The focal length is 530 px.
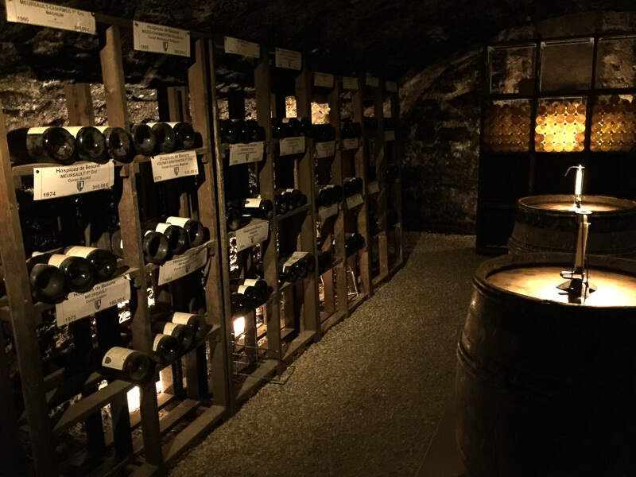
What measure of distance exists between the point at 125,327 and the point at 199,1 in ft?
5.27

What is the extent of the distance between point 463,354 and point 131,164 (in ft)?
4.48

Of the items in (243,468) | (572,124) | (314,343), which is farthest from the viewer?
(572,124)

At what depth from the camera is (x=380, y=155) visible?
441 cm

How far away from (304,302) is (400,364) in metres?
0.78

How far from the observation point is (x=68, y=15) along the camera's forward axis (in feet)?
5.59

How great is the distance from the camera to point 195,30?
2.45m

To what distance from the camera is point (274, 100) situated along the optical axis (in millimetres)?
3422

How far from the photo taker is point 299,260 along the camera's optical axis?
3.21 m

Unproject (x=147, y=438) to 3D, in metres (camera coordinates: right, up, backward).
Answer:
(-0.70, -0.83, -2.18)

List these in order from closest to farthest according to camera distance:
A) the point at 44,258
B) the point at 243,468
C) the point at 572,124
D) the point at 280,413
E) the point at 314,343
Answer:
the point at 44,258 < the point at 243,468 < the point at 280,413 < the point at 314,343 < the point at 572,124

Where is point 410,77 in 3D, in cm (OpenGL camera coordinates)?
(92, 159, -522)

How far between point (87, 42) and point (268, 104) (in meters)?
0.97

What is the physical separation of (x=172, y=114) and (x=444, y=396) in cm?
199

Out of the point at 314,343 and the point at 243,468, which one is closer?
the point at 243,468

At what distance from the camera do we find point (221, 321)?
2580mm

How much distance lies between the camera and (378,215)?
4527 millimetres

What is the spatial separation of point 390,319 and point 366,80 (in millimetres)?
1791

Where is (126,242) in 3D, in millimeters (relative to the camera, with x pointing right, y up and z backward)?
(-747, -14, -2055)

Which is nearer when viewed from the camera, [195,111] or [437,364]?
[195,111]

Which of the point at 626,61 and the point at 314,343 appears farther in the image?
the point at 626,61

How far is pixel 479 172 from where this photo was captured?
17.0 feet

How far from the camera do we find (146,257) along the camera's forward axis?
2.13 meters
